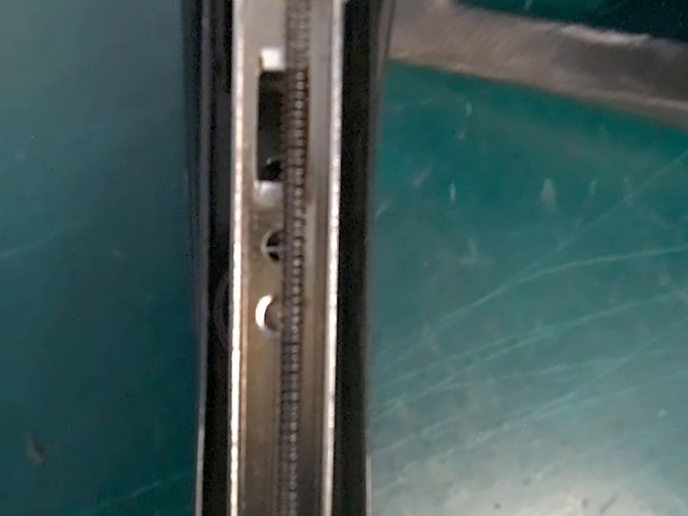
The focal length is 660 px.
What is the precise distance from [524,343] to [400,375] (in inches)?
0.96

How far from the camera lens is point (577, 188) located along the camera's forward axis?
0.133 m

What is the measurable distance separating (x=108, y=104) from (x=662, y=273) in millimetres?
109

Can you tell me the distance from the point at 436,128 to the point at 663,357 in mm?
60

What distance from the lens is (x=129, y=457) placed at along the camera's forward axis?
10.9 cm

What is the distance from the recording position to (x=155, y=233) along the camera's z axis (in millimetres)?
113

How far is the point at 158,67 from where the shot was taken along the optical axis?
11.4cm

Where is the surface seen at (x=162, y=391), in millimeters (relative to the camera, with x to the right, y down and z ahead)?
(-31, 21, 111)

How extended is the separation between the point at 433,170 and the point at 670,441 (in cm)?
6.5

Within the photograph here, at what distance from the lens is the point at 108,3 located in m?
0.113

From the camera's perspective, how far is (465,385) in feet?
0.409

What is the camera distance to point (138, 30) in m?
0.114

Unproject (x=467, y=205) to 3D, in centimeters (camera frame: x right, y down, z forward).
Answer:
(2.2, -0.9, 12.7)

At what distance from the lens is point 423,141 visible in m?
0.126

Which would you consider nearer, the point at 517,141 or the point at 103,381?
the point at 103,381
